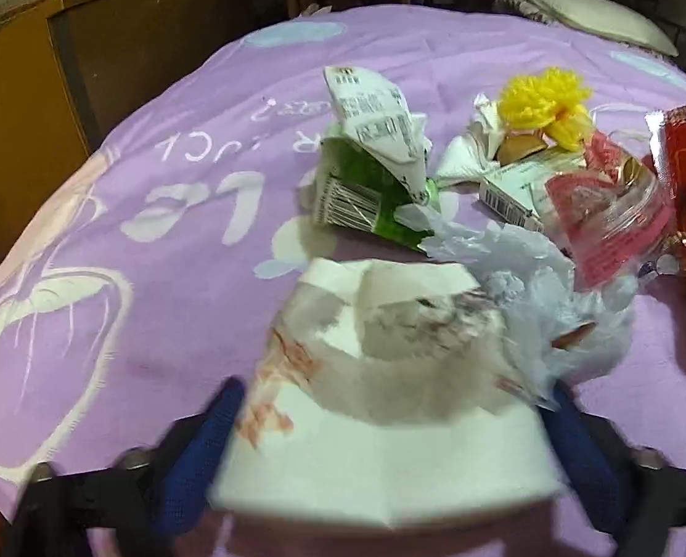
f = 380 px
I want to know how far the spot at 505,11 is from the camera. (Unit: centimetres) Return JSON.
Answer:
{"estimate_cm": 113.9}
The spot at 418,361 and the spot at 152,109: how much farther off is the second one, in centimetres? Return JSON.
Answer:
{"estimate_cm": 21.2}
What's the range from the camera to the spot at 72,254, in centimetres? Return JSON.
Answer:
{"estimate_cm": 18.3}
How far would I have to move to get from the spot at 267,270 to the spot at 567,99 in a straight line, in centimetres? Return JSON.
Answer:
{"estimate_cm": 17.9}
